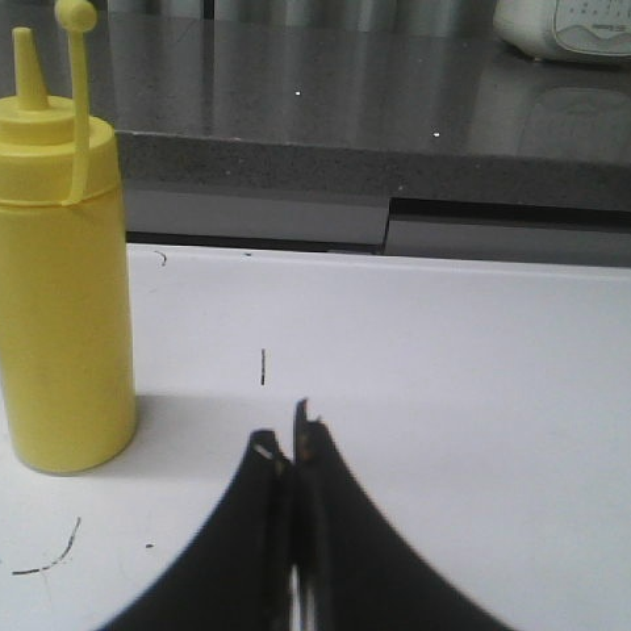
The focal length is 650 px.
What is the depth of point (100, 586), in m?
0.268
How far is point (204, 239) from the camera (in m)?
0.545
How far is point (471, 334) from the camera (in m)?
0.453
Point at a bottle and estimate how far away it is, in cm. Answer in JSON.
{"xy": [41, 184], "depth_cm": 24.2}
